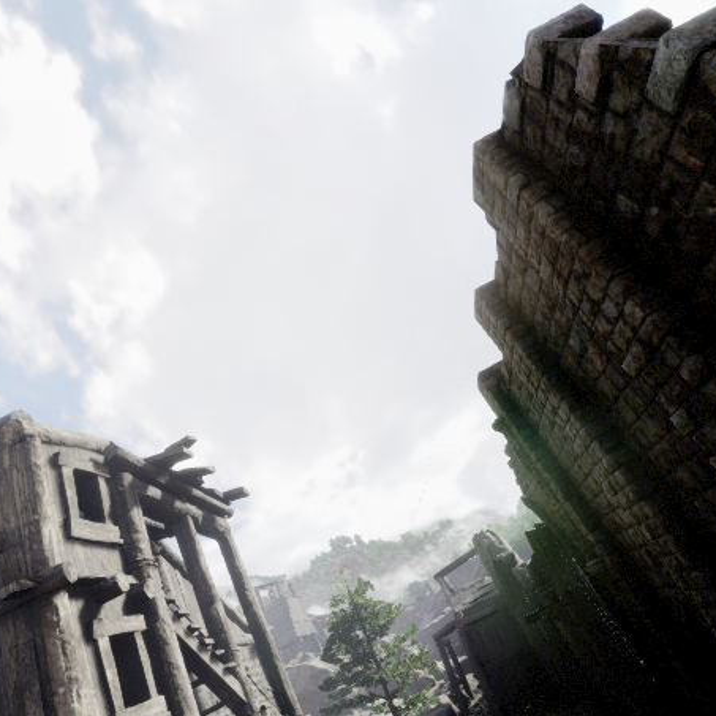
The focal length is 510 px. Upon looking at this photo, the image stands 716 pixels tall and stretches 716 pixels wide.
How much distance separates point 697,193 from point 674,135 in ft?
2.06

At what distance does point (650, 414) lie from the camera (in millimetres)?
8407

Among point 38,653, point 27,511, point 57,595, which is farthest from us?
point 27,511

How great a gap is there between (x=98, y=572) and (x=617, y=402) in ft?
30.1

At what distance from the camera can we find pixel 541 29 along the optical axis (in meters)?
6.59

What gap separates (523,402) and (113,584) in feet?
37.9

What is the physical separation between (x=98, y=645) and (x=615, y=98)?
9206 mm

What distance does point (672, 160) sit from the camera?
5533 mm

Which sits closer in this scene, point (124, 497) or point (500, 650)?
point (124, 497)

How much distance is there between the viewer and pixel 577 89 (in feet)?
20.4

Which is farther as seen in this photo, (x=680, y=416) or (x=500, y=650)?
(x=500, y=650)

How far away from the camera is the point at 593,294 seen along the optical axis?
7.39 meters

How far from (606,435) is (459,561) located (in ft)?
86.4

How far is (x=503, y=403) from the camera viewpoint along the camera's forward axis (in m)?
16.0

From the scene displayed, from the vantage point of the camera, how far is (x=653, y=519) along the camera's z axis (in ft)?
30.4

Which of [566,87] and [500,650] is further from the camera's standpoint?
[500,650]

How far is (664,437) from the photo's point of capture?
8332 mm

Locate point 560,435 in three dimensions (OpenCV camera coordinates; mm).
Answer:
(5137, 2048, 13143)

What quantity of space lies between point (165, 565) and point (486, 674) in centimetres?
2105

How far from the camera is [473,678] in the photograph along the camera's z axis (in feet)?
120

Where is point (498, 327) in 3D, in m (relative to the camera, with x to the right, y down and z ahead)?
(3.20, -0.63, 11.92)

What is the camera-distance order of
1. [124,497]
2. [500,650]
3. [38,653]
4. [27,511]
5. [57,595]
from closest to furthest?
[38,653] < [57,595] < [27,511] < [124,497] < [500,650]

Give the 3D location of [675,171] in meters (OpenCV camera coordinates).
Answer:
(3.26, -1.89, 5.56)
